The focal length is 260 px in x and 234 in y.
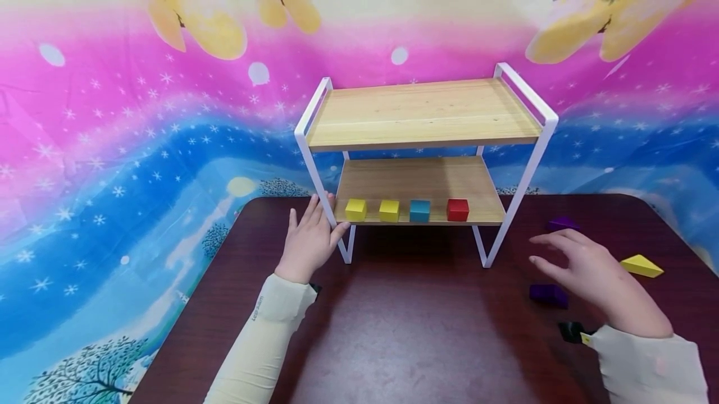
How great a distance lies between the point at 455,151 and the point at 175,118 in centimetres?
58.3

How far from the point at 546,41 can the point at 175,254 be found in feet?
2.41

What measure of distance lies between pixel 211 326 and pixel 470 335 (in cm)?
47.4

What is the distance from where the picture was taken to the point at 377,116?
0.38m

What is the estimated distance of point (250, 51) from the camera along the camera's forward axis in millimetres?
440

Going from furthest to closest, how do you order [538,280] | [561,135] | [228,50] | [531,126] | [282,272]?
[561,135] > [538,280] > [228,50] > [282,272] > [531,126]

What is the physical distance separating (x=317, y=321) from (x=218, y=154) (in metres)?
0.48

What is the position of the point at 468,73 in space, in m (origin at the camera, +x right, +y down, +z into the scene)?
(0.191, -0.242, 0.445)

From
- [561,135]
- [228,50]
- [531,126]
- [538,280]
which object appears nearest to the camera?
[531,126]

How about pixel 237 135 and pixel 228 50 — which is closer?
pixel 228 50

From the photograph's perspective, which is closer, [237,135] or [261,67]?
[261,67]

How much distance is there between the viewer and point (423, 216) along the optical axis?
0.42m

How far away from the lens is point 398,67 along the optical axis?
0.44m

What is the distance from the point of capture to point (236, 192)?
28.56 inches

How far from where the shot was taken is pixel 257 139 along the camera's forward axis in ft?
1.88

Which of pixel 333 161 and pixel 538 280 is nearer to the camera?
pixel 538 280

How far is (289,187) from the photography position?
726mm

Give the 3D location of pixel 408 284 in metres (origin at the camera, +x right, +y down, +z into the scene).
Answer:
(0.106, 0.183, 0.525)

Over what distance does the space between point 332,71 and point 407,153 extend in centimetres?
23.8

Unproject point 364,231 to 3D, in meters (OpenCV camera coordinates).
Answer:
(0.021, 0.078, 0.625)

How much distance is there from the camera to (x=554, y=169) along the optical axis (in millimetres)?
613

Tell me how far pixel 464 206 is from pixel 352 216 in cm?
18.1

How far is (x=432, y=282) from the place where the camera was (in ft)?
1.72
